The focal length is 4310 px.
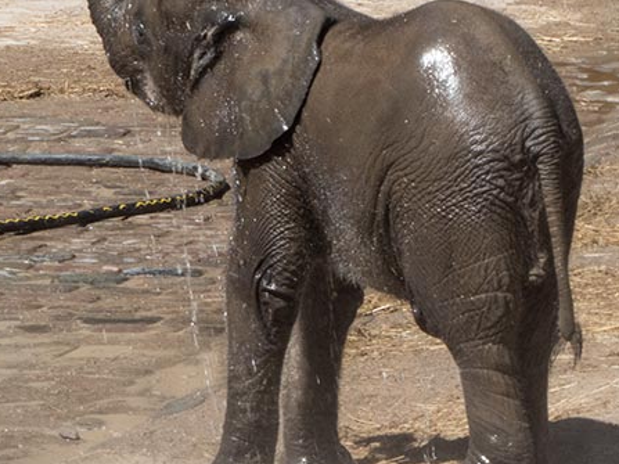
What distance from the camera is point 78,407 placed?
59.9ft

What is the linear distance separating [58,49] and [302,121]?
22465 mm

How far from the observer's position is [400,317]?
810 inches

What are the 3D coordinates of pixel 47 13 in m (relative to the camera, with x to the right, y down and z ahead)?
(-2.45, -2.05, 40.30)

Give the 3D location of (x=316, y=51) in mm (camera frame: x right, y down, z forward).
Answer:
(23, -599, 14348)

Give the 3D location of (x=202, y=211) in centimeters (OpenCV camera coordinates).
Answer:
(-64, -12, 2584)

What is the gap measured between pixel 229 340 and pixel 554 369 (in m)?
3.10

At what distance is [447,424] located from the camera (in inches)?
660

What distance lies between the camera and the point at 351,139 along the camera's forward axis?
1410 centimetres

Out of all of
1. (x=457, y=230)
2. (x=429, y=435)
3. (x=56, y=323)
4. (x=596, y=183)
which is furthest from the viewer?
(x=596, y=183)

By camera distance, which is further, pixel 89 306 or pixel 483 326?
pixel 89 306

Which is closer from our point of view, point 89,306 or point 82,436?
point 82,436

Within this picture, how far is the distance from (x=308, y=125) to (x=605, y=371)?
3.73 meters

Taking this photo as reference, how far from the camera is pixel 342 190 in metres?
14.3

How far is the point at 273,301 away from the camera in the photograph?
14.8m

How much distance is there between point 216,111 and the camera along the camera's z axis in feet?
48.7

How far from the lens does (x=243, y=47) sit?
14744 millimetres

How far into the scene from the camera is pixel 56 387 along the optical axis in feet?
61.6

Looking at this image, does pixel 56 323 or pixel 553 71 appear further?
pixel 56 323

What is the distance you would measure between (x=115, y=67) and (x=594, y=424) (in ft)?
7.35

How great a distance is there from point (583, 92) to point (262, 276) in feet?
62.1

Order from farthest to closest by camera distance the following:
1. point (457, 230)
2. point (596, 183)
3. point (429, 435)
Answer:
point (596, 183), point (429, 435), point (457, 230)

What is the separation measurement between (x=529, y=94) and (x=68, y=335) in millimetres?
7185
